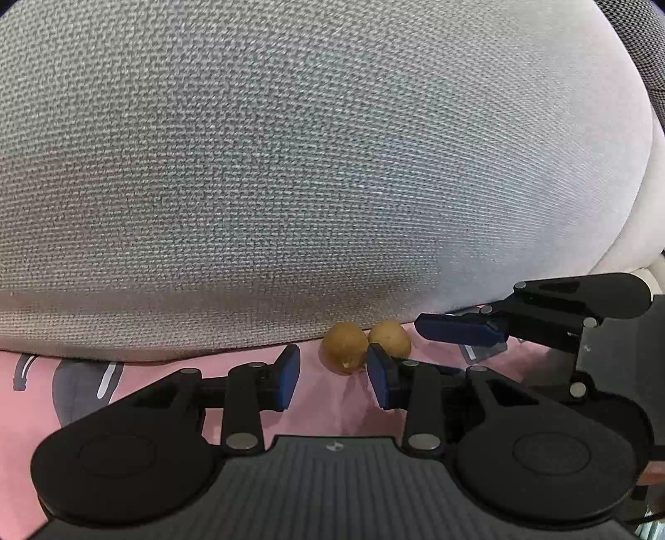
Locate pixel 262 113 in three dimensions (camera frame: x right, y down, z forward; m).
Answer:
(-0.024, -0.055, 0.092)

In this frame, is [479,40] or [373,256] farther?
[373,256]

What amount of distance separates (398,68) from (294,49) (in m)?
0.040

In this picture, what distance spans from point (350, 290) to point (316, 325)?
0.028 m

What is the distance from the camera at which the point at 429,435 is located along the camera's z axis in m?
0.061

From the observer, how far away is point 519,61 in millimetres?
104

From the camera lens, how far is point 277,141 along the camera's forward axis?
0.332 feet

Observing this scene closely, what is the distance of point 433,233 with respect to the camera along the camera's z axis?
158 mm

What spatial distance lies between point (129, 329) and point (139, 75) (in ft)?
0.370

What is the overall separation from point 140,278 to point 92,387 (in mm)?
62

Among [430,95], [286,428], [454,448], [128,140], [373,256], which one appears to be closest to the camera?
[454,448]

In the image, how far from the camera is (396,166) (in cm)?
12.5

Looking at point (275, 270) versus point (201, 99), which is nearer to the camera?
point (201, 99)

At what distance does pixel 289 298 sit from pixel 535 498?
13.2cm

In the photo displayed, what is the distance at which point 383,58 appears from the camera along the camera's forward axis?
91 mm

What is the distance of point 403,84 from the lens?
0.100 metres

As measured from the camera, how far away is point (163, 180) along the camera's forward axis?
0.093 meters

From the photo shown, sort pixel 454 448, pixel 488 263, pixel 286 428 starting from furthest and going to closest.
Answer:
1. pixel 488 263
2. pixel 286 428
3. pixel 454 448

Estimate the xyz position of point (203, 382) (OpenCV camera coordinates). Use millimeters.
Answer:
(-42, 34, 89)

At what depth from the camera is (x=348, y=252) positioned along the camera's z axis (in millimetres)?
145

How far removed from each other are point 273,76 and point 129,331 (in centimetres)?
12.9

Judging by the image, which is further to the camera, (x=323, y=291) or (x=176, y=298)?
(x=323, y=291)

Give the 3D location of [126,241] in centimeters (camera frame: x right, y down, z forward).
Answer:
(-8.2, -1.4, 10.1)
